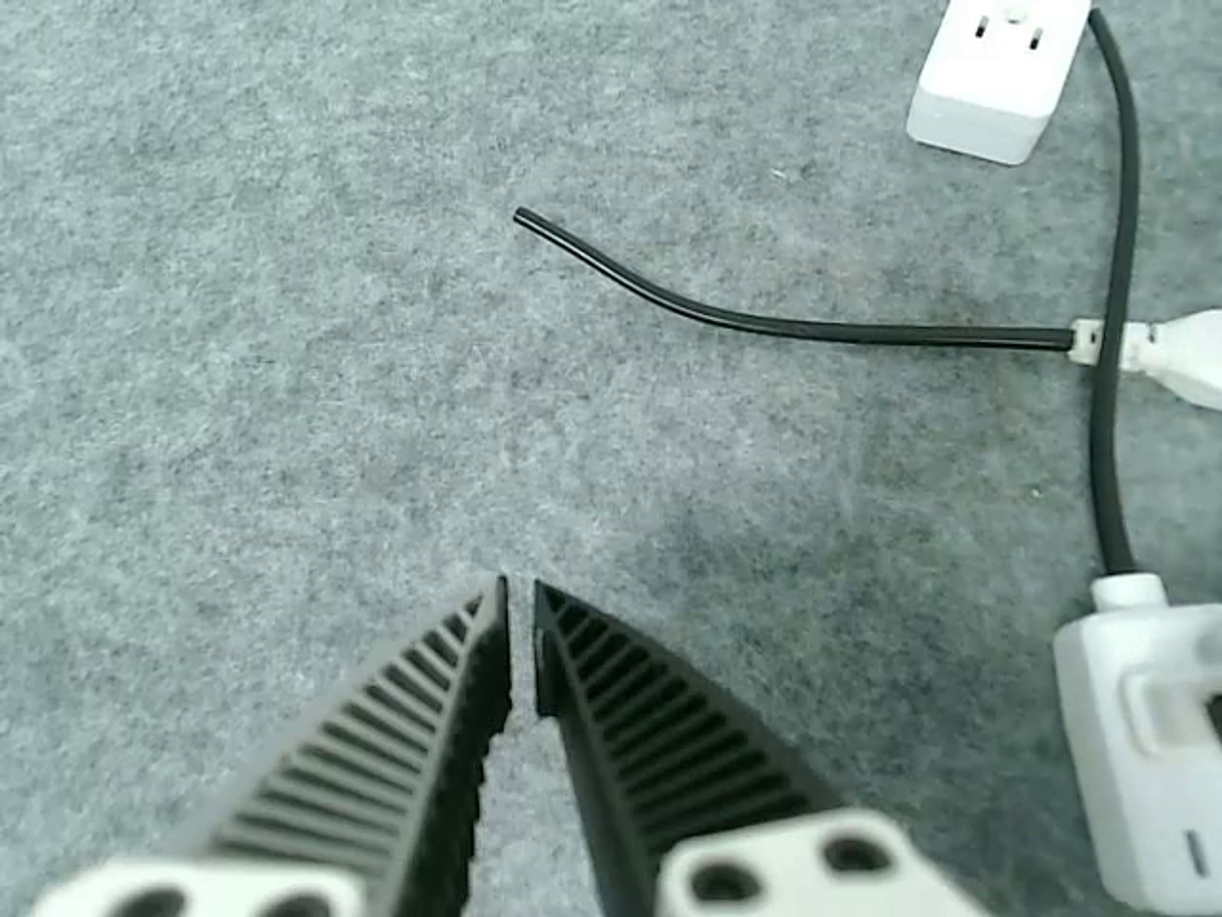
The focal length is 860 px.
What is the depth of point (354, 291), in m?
0.220
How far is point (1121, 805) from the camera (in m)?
0.145
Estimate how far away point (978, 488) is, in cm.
18.2
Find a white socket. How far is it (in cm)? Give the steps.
Pixel: (997, 73)
Endpoints: (931, 47), (1061, 90)
Span in pixels = √((1061 - 931)² + (90 - 47)²) = 137 px
Physical span ≈ 3.0 cm
Depth = focal length · physical span / span in pixels = 860 · 3.0 / 137 = 18.8 cm
